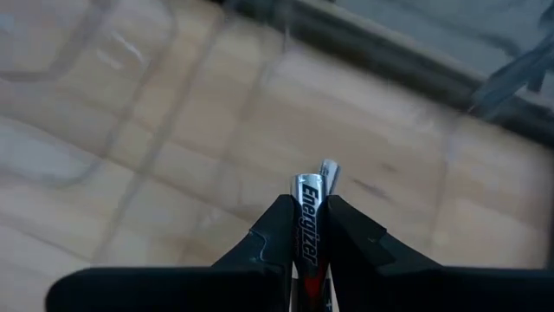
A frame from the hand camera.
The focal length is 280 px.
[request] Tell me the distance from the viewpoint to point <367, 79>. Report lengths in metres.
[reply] Its depth is about 0.203 metres.
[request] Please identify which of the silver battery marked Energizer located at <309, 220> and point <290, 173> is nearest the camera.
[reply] Looks like the silver battery marked Energizer located at <309, 220>.
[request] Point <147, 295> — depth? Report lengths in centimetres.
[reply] Point <147, 295> sits about 3.5 centimetres away.
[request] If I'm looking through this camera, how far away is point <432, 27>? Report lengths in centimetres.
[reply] Its depth is about 21.2 centimetres.
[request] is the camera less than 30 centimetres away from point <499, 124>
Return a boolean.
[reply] True
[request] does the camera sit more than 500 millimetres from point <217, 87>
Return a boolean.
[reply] False
